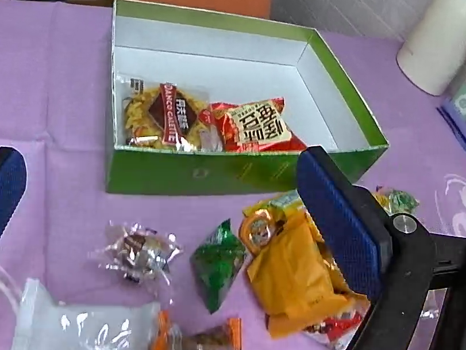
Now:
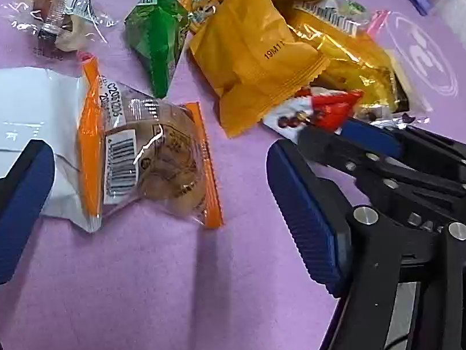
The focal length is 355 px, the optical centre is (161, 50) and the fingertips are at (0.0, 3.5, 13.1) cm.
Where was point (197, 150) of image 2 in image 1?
out of view
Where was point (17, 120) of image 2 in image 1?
[106, 343]
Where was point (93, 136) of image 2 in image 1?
out of view
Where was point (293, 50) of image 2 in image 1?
[329, 303]
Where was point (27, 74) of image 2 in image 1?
[116, 312]
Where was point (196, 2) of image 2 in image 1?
[255, 227]
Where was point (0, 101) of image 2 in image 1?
[95, 327]
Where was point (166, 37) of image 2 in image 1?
[224, 276]
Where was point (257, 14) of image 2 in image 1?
[306, 269]
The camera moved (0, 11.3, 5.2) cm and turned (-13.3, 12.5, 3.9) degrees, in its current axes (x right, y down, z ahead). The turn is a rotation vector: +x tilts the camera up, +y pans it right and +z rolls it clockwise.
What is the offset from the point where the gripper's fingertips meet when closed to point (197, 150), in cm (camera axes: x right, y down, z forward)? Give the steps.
Same point in image 1: out of view, so can't triangulate
Depth by eye ≈ 14.8 cm
Right of the camera ≈ 1.6 cm
Down from the camera ≈ 4.3 cm
From the fingertips = (right, down, depth) − fingertips = (1.6, 4.3, 14.8) − (0.0, 3.5, 13.1) = (1.6, 0.8, 1.7) cm
Between the fingers? maybe
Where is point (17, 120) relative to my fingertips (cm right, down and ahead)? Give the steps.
Same point in image 1: (106, 343)
Lens distortion: too large to triangulate
Depth by eye ≈ 13.5 cm
Right of the camera ≈ -5.9 cm
Down from the camera ≈ 2.9 cm
From the fingertips = (right, down, depth) − fingertips = (-5.9, 2.9, 13.5) − (0.0, 3.5, 13.1) = (-5.9, -0.6, 0.4) cm
Between the fingers? no
